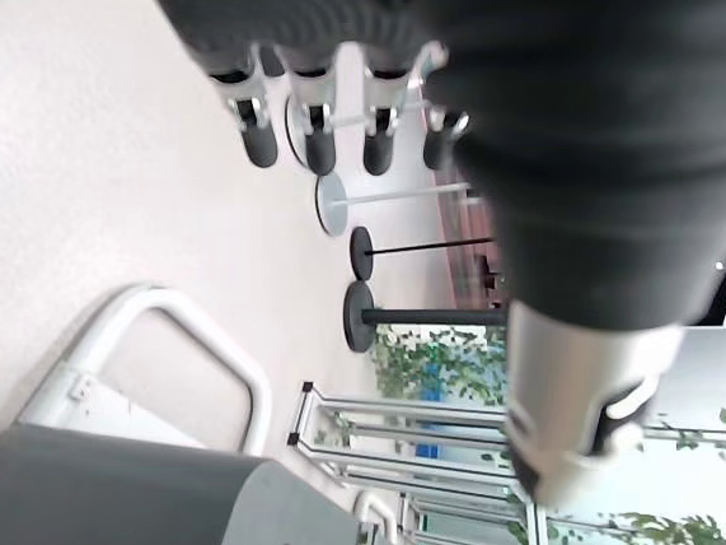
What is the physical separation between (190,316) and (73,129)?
0.360m

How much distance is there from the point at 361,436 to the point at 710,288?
1513 mm

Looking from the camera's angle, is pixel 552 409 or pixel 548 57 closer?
pixel 548 57

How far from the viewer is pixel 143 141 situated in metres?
0.770

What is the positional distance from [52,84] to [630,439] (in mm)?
819

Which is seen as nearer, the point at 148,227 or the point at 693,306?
the point at 693,306

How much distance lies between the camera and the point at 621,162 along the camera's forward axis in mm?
52

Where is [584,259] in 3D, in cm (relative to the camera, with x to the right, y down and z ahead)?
(3.3, -0.2, 6.0)

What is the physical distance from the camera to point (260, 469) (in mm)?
295

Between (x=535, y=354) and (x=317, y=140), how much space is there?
14.0 centimetres

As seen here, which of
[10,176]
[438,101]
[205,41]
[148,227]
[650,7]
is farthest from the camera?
[148,227]

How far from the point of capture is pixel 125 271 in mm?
701

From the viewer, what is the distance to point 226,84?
0.135 metres

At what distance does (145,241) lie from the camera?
0.751 m

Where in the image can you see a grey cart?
[113,495]

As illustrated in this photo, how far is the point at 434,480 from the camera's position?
1.169 m

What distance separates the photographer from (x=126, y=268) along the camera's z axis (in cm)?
70.5

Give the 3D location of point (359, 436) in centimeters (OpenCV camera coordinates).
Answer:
(-1.3, 60.7, 144.9)
